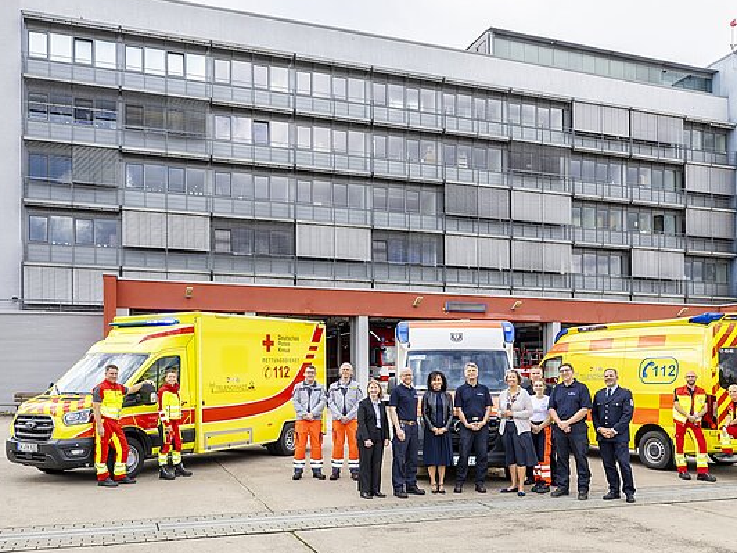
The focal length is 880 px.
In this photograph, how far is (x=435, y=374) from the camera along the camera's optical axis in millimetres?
13064

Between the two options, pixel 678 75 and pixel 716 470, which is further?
pixel 678 75

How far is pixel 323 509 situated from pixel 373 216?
95.2 feet

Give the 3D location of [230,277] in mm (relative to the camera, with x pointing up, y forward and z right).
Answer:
(-59, 37197, -5832)

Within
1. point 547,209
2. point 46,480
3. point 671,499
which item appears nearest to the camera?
point 671,499

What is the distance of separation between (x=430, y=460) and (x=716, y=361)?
17.9 ft

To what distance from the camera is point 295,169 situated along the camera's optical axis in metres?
38.6

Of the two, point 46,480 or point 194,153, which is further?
point 194,153

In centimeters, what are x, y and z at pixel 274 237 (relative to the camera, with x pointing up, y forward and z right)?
(169, 3824, -407)

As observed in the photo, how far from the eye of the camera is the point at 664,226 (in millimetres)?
46542

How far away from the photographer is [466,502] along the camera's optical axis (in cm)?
1196

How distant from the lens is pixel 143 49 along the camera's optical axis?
119 feet

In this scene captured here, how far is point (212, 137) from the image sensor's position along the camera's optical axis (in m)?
37.3

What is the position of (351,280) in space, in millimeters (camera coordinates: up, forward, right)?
(-185, 39043, -770)

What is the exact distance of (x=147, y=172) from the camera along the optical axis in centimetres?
3631

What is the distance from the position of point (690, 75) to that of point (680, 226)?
9445mm

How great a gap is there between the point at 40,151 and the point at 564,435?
28.0 meters

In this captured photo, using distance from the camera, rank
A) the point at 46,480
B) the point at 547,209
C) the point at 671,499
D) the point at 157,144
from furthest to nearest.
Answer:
the point at 547,209, the point at 157,144, the point at 46,480, the point at 671,499

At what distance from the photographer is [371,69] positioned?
40.0 metres

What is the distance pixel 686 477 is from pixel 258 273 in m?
25.7

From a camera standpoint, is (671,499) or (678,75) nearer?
(671,499)

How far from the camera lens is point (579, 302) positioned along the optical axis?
41724mm

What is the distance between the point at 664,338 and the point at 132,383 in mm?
9300
